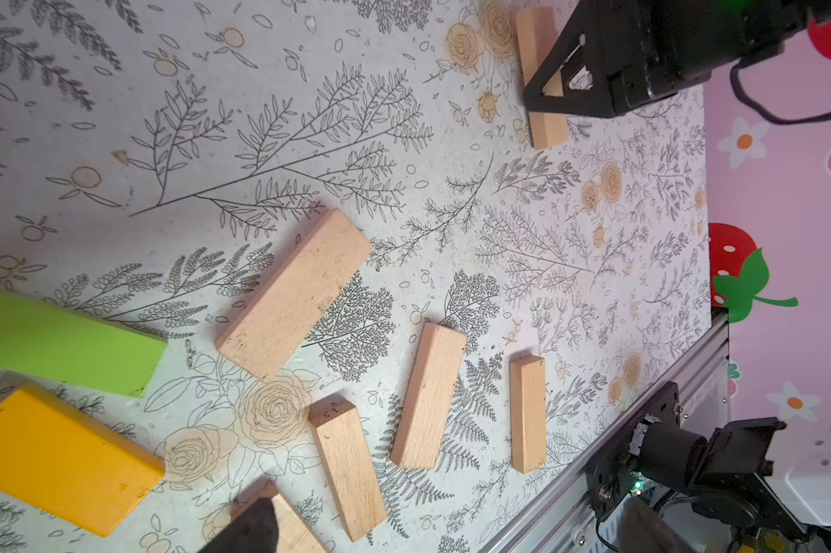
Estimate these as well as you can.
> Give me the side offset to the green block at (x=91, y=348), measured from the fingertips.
It's 5.6 inches left.
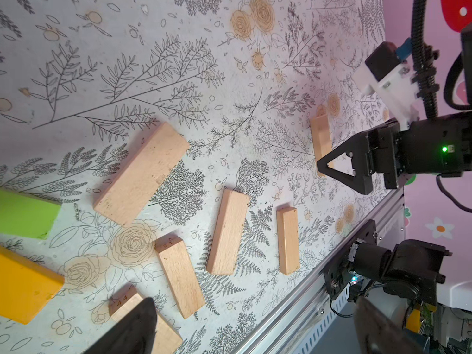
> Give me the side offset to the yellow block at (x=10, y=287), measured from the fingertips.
It's 6.3 inches left.
